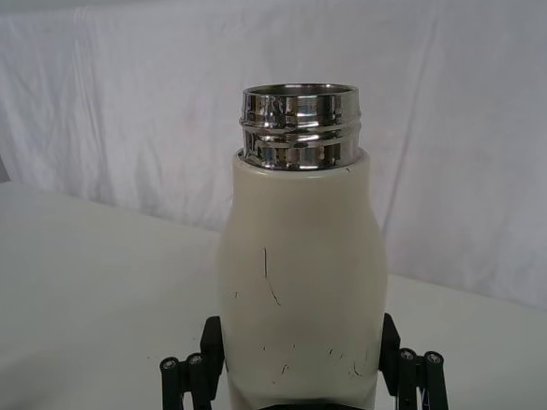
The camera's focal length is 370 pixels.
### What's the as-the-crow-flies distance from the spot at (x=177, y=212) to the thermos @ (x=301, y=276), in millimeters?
548 millimeters or so.

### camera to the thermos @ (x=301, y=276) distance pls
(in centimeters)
Its depth is about 12.4 centimeters.

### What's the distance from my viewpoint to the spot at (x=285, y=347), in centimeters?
Close to 13.5 centimeters.

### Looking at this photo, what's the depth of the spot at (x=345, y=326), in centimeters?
About 13.4 centimeters.

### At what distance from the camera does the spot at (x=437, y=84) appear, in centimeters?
38.3 centimeters.

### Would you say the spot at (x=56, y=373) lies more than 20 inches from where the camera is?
no

